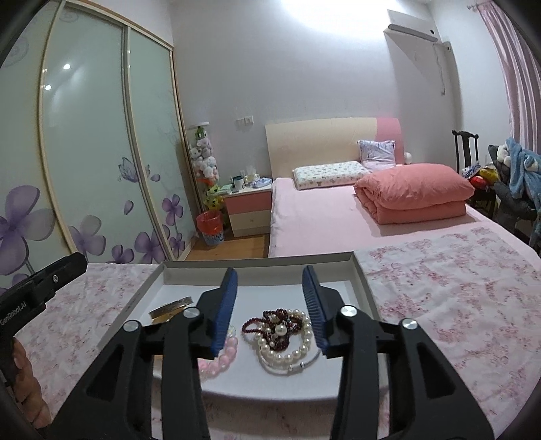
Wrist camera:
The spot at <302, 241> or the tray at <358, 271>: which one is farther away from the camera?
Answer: spot at <302, 241>
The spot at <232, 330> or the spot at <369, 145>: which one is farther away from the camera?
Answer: spot at <369, 145>
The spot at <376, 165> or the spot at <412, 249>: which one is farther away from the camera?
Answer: spot at <376, 165>
